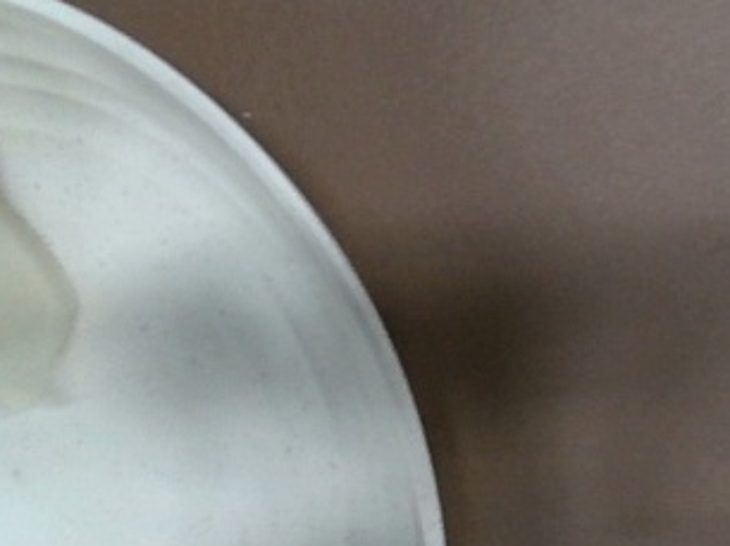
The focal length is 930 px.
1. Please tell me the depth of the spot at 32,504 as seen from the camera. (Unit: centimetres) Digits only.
20.3
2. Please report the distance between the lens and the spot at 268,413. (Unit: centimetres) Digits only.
17.7
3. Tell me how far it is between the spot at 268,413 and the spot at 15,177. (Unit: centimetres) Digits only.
6.7
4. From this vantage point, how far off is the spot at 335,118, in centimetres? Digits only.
16.5
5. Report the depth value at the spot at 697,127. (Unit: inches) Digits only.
5.6
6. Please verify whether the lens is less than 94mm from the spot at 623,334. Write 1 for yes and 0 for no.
0
